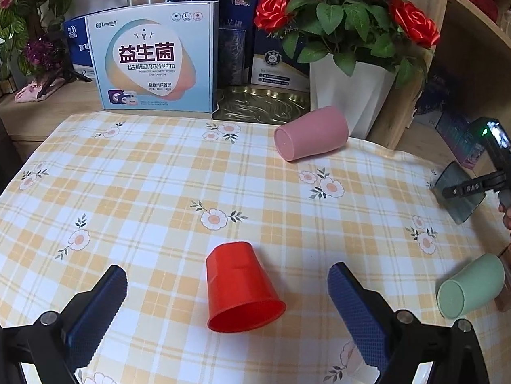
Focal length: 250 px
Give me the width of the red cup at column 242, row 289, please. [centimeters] 5
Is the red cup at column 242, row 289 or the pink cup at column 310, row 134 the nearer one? red cup
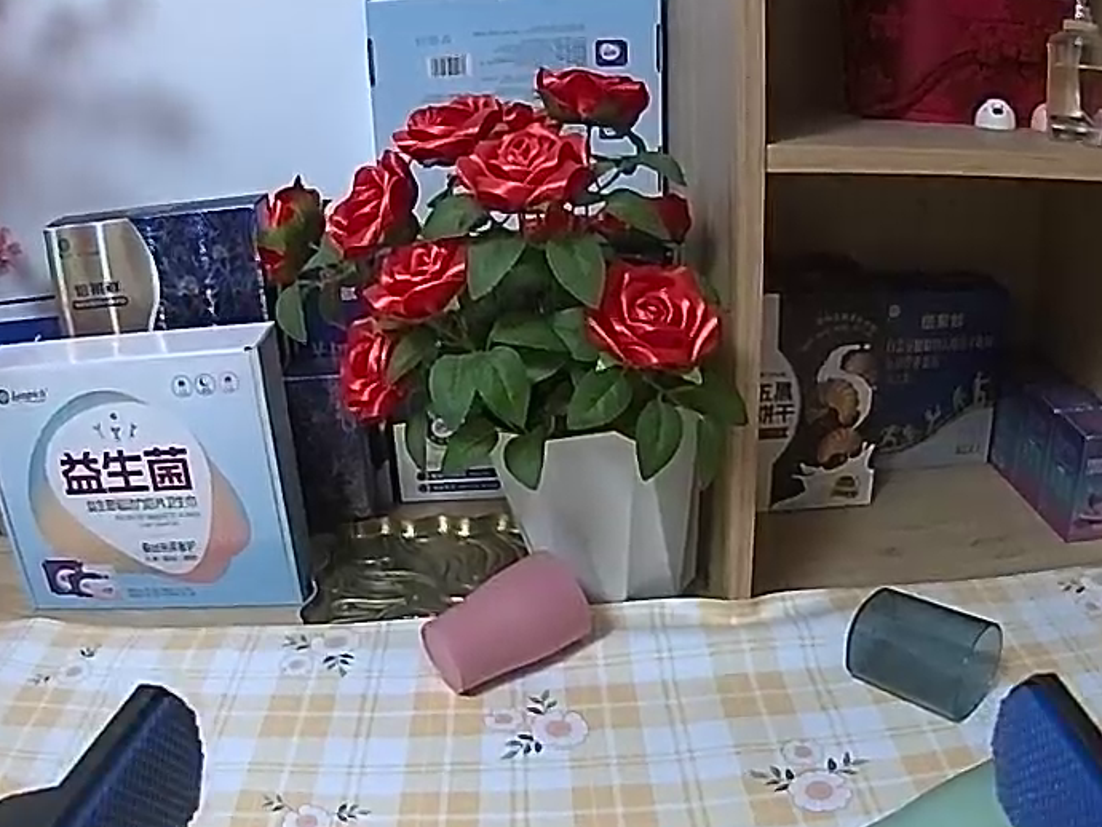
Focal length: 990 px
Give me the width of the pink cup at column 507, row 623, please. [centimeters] 7
